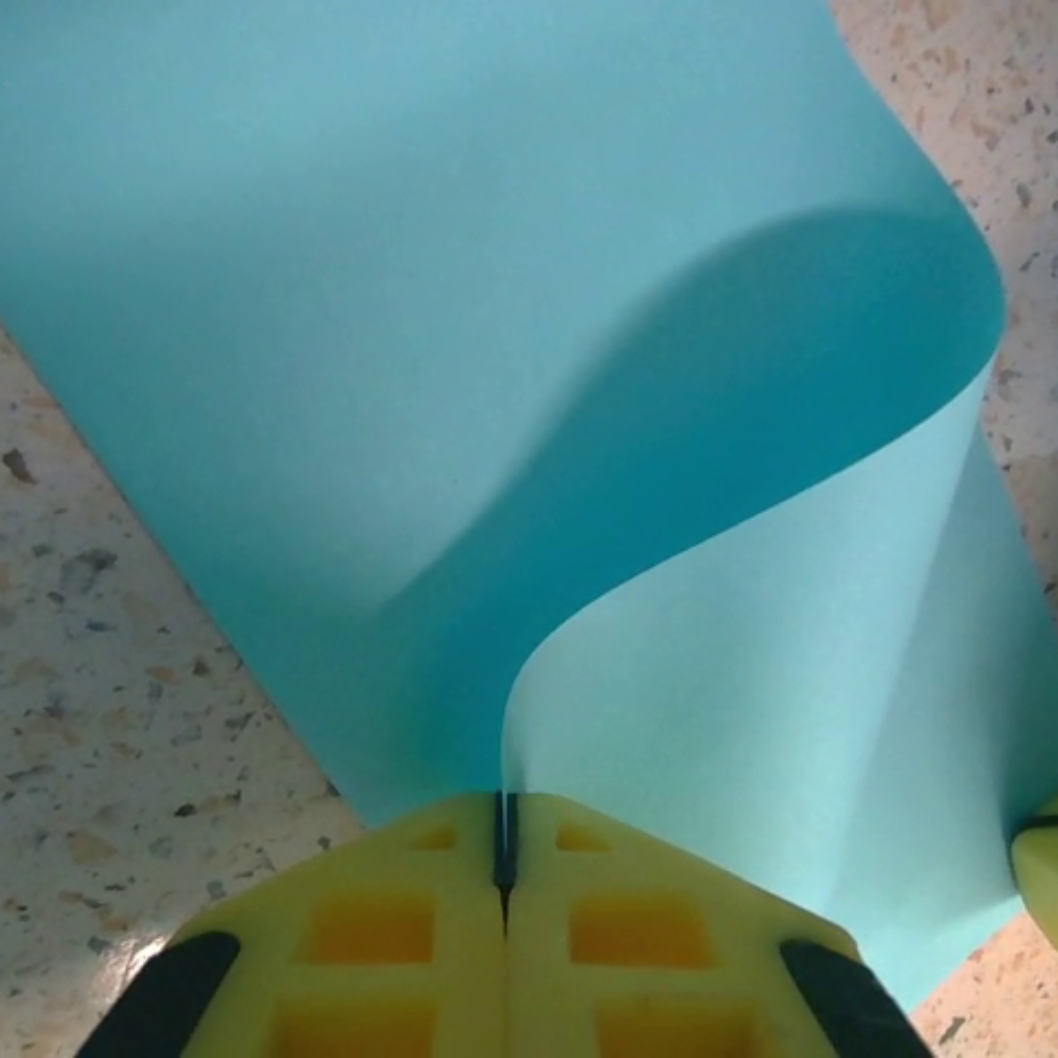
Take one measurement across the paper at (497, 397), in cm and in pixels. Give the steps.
Physical span ~ 10.2 cm
Edge pixels: (208, 605), (890, 115)
Span in pixels = sqrt((890 - 208)**2 + (605 - 115)**2) = 840 px
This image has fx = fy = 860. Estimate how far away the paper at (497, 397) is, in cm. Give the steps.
Distance = focal length * physical span / span in pixels = 860 * 10.2 / 840 = 10.4 cm
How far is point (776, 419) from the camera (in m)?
0.109
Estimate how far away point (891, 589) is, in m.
0.118
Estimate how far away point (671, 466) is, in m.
0.106
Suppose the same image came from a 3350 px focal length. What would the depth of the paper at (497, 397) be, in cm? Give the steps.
Distance = focal length * physical span / span in pixels = 3350 * 10.2 / 840 = 40.7 cm
